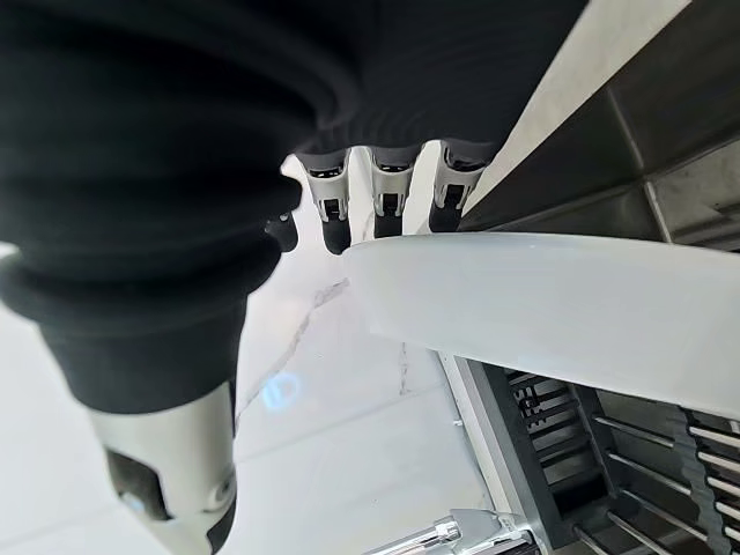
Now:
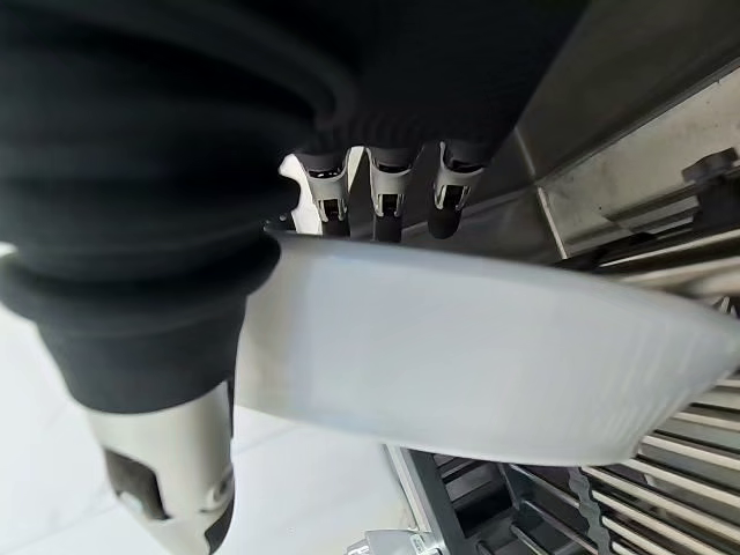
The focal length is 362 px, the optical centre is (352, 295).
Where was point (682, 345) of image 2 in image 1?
out of view
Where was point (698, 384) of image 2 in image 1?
out of view
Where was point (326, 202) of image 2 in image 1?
on the gripper
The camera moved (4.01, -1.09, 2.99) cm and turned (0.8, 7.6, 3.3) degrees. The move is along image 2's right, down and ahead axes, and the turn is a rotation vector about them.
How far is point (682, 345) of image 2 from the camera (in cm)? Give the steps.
Same point in image 1: out of view, so can't triangulate
Estimated depth ≈ 10.1 cm
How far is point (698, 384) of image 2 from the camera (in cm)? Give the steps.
Same point in image 1: out of view, so can't triangulate
Estimated depth ≈ 10.9 cm
